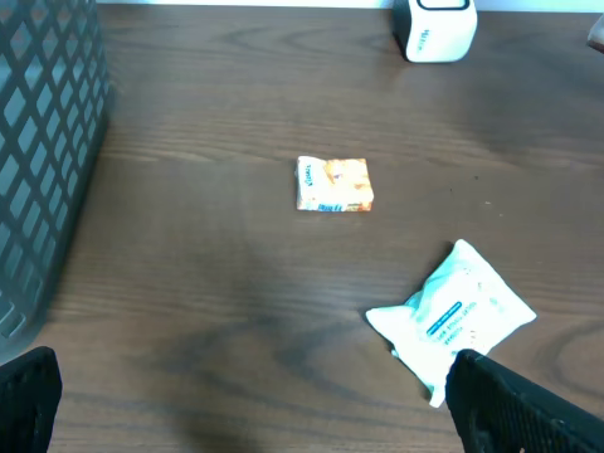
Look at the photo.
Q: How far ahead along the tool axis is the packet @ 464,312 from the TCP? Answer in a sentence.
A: The forward distance from the fingertips along the tool axis to the packet @ 464,312 is 19.4 cm.
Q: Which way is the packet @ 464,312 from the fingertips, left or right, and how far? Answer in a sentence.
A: The horizontal offset in the image from the tool tip to the packet @ 464,312 is 17.3 cm to the right.
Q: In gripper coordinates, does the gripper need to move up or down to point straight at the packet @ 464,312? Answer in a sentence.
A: To aim directly at the packet @ 464,312, the end effector must shift, in its own frame, down.
